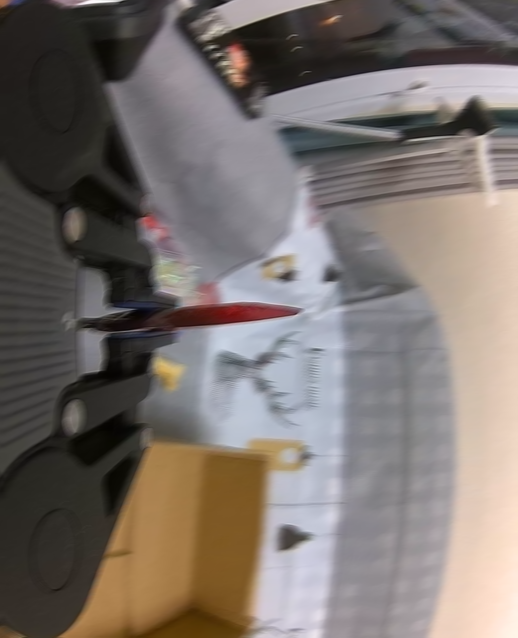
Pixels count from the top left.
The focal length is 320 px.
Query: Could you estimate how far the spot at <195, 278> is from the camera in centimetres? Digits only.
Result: 48.2
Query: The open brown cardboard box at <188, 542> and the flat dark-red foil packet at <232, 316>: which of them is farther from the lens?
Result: open brown cardboard box
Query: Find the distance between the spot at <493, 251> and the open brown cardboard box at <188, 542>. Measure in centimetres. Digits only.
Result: 110.1
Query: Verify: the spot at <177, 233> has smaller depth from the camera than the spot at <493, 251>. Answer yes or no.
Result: Yes
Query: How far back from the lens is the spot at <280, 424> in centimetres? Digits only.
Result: 61.4
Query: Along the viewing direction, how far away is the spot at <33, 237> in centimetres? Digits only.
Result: 4.3
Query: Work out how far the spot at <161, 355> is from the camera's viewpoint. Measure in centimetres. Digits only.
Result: 44.0
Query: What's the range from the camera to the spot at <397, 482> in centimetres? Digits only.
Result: 57.1
